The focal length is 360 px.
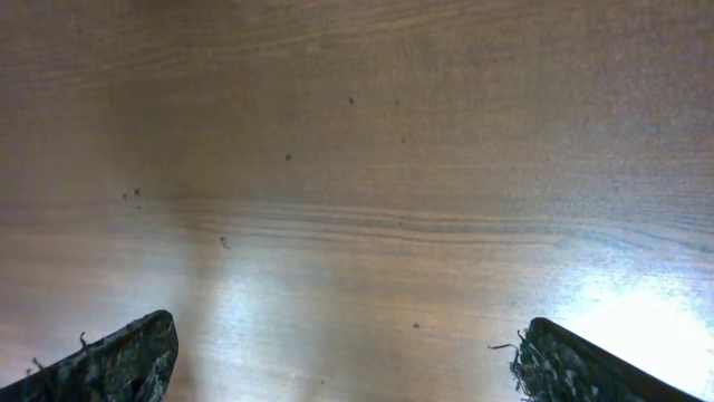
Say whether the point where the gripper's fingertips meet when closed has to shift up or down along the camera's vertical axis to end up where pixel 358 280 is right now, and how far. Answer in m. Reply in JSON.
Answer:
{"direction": "down", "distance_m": 0.044}

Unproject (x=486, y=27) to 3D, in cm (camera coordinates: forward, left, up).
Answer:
(25.7, -9.5, 12.3)

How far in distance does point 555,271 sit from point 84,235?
1.773ft

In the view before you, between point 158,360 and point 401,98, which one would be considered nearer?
point 158,360

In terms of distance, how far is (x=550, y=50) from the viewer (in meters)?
0.249

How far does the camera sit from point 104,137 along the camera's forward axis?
0.404 metres

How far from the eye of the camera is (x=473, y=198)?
11.63 inches

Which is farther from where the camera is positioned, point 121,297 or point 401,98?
point 121,297

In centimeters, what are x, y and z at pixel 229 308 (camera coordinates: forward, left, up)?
(42.1, 14.5, -12.6)

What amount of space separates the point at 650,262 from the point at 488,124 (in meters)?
0.160

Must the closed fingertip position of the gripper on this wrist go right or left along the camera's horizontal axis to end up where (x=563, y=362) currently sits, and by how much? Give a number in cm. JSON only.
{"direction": "right", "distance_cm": 4.6}

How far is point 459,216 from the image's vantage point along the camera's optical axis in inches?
11.95

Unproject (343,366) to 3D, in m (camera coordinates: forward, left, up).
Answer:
(0.392, 0.012, -0.181)

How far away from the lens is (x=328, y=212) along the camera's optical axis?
34.1 centimetres

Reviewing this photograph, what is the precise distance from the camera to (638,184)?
0.256 m

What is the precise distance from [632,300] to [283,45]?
0.349 meters

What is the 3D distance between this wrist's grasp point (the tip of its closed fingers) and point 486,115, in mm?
228

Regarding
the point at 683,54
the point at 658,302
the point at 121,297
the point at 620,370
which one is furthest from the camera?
the point at 121,297

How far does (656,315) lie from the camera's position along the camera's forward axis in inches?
10.93

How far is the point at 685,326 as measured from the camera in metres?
0.274

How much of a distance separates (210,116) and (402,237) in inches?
8.57

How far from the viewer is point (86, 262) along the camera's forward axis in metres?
0.479

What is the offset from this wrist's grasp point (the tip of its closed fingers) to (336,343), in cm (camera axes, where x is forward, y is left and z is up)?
(29.0, 1.8, -11.8)

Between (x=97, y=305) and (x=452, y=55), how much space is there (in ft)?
1.805

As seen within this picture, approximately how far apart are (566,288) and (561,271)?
0.050ft

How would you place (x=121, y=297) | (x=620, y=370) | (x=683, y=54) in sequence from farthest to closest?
(x=121, y=297) > (x=683, y=54) > (x=620, y=370)

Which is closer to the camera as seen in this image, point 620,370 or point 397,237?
point 620,370
